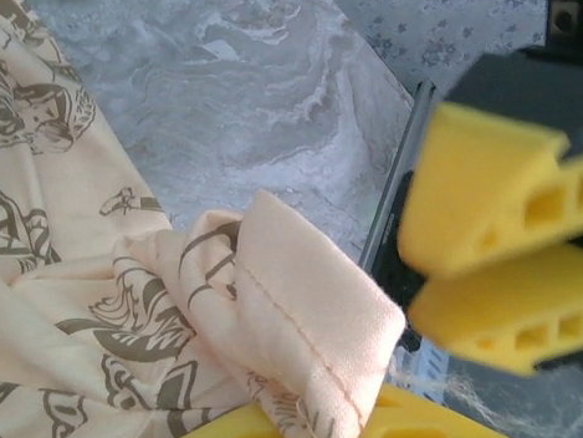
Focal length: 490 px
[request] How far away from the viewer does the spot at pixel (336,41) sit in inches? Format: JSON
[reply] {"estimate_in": 21.2}
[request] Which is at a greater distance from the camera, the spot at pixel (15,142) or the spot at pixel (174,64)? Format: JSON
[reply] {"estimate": "spot at pixel (174,64)"}
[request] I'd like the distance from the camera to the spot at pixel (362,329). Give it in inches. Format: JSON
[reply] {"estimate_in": 2.8}
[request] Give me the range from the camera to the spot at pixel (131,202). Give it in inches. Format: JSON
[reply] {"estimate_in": 11.6}
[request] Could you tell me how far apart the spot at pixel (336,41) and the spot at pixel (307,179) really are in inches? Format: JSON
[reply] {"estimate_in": 8.2}
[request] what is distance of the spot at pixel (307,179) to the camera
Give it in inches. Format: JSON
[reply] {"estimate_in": 16.4}
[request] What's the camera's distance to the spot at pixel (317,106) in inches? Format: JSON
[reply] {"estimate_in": 18.5}
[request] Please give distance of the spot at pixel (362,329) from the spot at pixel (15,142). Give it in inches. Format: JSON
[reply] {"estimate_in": 10.0}
